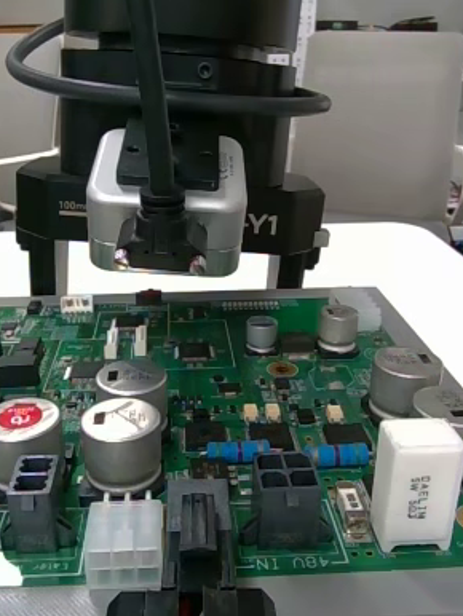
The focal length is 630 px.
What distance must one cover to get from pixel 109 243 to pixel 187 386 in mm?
47

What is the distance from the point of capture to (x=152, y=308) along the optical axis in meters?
0.231

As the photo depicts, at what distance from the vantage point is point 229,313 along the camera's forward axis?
225 mm

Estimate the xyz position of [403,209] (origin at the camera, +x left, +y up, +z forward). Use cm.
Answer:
(-46.7, 26.8, 173.9)

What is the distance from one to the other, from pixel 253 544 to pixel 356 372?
0.078 metres

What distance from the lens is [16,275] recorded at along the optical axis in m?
0.676

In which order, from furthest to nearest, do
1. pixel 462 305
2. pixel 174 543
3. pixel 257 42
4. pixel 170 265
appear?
pixel 462 305, pixel 257 42, pixel 170 265, pixel 174 543

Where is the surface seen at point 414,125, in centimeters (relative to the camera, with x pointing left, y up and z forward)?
(-48.0, 48.1, 167.9)

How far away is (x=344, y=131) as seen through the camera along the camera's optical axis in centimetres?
170.5

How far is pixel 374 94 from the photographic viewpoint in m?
1.688

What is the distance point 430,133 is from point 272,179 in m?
1.588

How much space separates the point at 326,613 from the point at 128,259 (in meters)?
0.090

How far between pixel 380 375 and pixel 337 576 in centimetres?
5.7

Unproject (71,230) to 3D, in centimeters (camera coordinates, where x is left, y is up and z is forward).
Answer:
(6.1, 2.9, 23.5)

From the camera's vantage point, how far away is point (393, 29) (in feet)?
9.089

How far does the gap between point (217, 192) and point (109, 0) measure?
0.288ft

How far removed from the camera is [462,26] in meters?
2.808

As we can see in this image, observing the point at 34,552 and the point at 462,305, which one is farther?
the point at 462,305

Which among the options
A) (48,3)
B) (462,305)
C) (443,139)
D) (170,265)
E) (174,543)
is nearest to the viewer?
(174,543)

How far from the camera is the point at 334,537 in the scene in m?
0.121

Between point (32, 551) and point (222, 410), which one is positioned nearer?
point (32, 551)

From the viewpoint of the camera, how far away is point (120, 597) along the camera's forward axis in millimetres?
95

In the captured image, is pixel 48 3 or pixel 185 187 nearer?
pixel 185 187
